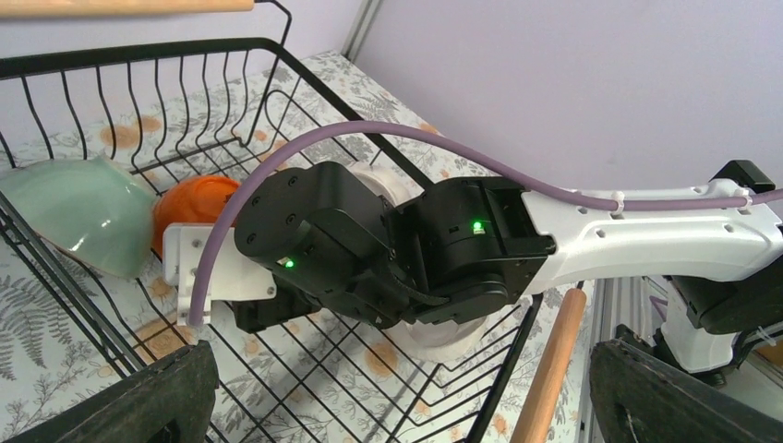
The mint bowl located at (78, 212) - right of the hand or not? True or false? false
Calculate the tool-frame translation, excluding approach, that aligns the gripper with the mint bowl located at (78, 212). left 9.2 in; down 1.8 in
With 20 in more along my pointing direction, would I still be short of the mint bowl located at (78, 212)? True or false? false
